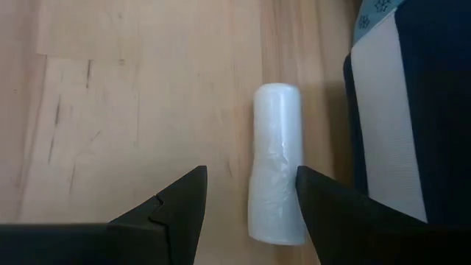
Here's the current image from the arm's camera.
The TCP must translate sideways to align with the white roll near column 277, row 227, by 1 cm right.
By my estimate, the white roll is 10 cm from the camera.
